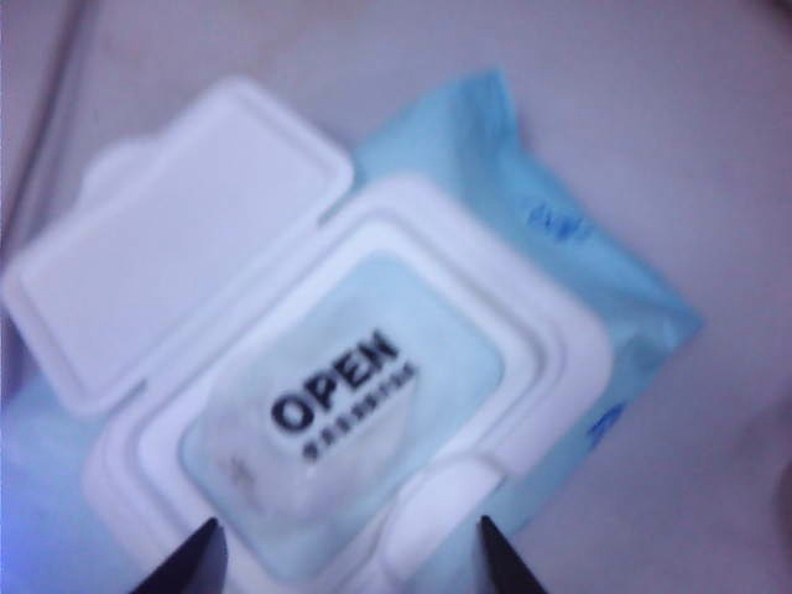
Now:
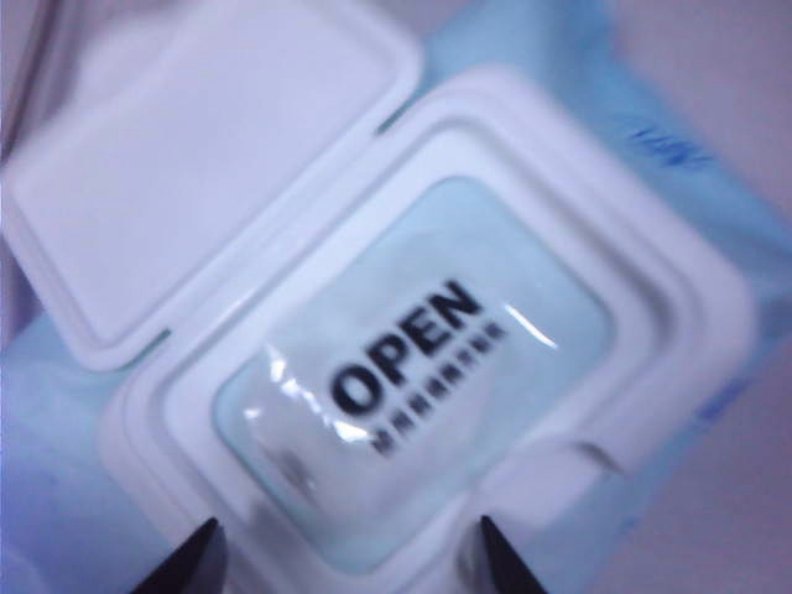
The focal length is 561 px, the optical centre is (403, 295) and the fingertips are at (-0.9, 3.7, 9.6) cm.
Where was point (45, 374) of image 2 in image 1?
[40, 424]
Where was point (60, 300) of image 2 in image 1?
[53, 358]
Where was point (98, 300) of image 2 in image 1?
[86, 358]
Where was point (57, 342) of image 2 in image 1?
[51, 395]
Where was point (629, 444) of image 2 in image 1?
[516, 457]
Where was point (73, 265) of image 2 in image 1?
[66, 331]
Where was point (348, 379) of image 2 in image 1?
[286, 405]
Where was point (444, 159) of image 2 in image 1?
[372, 242]
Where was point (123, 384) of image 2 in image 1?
[105, 427]
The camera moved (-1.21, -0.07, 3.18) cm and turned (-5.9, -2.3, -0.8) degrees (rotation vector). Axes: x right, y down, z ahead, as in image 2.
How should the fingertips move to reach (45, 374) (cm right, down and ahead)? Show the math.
In image 1: (40, 424)
Lens distortion: small
Without the rotation = (40, 424) rotated by (5.9, 2.3, 0.8) degrees = (76, 357)
Disparity in x = 76 − 45 = 31 px
Pixels from centre = 76 − 403 = -327 px
Depth = (focal length × move right − pixels from centre × move ahead) / disparity = (561 × (-1.21) − (-327) × 3.18) / 31 = (-678.81 − (-1039.86)) / 31 = 361.05 / 31 = 11.6 cm
Right of the camera = (x − centre x) × depth / focal length = (45 − 403) × 11.6 / 561 = -7.4 cm
Down from the camera = (y − centre y) × depth / focal length = (374 − 295) × 11.6 / 561 = 1.6 cm
Offset = (right, down, depth) − fingertips = (-7.4, 1.6, 11.6) − (-0.9, 3.7, 9.6) = (-6.5, -2.1, 2.0) cm
Between the fingers? no
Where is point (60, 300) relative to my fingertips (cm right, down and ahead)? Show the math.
In image 1: (53, 358)
Lens distortion: small
Without the rotation = (53, 358) rotated by (5.9, 2.3, 0.8) degrees = (85, 295)
Disparity in x = 85 − 60 = 25 px
Pixels from centre = 85 − 403 = -318 px
Depth = (focal length × move right − pixels from centre × move ahead) / disparity = (561 × (-1.21) − (-318) × 3.18) / 25 = (-678.81 − (-1011.24)) / 25 = 332.43 / 25 = 13.3 cm
Right of the camera = (x − centre x) × depth / focal length = (60 − 403) × 13.3 / 561 = -8.1 cm
Down from the camera = (y − centre y) × depth / focal length = (300 − 295) × 13.3 / 561 = 0.1 cm
Offset = (right, down, depth) − fingertips = (-8.1, 0.1, 13.3) − (-0.9, 3.7, 9.6) = (-7.2, -3.6, 3.7) cm
Between the fingers? no
